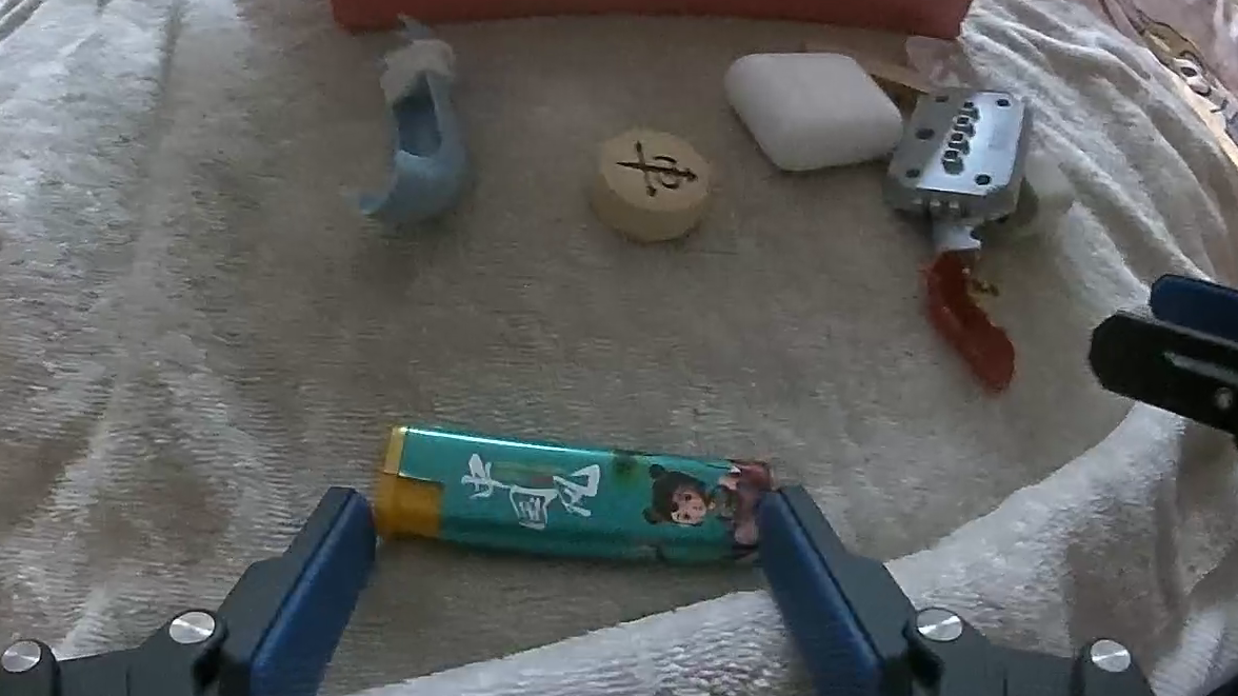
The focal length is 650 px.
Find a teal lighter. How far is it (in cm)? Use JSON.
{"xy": [571, 500], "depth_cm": 11.9}
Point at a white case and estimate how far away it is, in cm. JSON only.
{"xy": [813, 108], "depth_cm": 17.4}
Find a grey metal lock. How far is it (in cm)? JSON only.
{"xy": [960, 156], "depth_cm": 16.7}
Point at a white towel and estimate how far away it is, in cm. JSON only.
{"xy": [150, 303], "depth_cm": 13.5}
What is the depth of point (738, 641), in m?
0.101
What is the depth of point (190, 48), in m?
0.187
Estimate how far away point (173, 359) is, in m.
0.130
